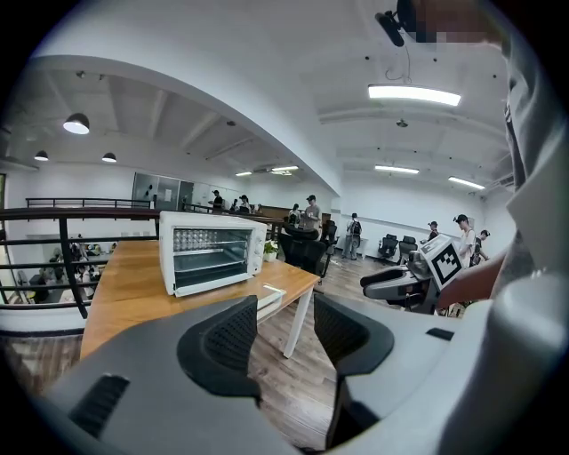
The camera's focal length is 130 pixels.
Now determine: the point at (286,175) or the point at (399,188), which is farther from the camera?
=> the point at (286,175)
the depth at the point at (329,340)?
=> 0.07 m
distance camera the point at (276,348)
=> 0.92 m
Tell me the distance from the viewpoint to the point at (247,145).
=> 4.10 m
